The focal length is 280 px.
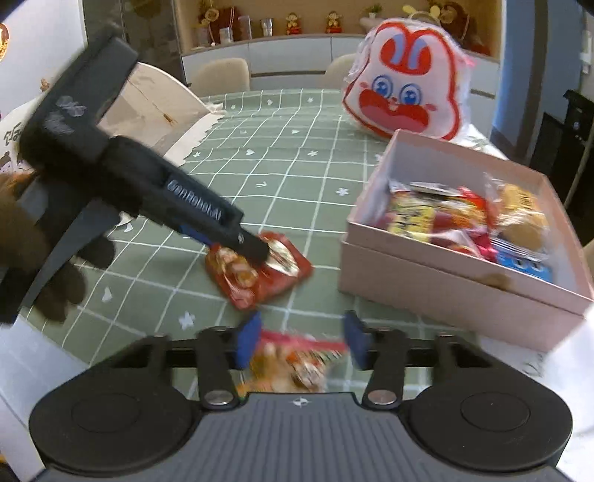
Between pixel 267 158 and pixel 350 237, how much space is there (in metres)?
0.261

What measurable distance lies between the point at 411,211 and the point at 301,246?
0.335 ft

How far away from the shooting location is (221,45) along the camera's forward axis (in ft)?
3.676

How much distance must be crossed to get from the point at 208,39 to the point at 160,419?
69.20 inches

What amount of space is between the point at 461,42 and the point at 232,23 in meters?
1.256

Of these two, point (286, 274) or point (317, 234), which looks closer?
point (286, 274)

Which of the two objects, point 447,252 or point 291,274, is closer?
point 447,252

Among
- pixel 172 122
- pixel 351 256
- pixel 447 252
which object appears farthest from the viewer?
pixel 172 122

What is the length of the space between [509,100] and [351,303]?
136.23 inches

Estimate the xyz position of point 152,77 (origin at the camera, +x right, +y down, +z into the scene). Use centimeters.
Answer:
(-34.2, -39.7, 47.3)

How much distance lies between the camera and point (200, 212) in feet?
0.435

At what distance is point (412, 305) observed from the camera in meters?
0.187

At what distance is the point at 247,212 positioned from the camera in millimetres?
296

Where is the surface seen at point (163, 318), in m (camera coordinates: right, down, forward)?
(-0.113, 0.055, 0.201)

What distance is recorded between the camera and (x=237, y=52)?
1.131m

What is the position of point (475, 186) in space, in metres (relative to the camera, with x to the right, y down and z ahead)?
(0.207, -0.077, 0.278)

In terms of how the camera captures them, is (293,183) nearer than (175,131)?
Yes

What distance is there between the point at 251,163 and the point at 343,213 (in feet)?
0.570

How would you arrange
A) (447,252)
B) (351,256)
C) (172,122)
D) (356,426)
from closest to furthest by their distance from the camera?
(356,426)
(447,252)
(351,256)
(172,122)

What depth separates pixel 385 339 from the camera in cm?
8.7

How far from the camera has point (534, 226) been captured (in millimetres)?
181

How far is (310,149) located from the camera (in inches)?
15.95

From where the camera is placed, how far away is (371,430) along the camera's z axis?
0.152 feet
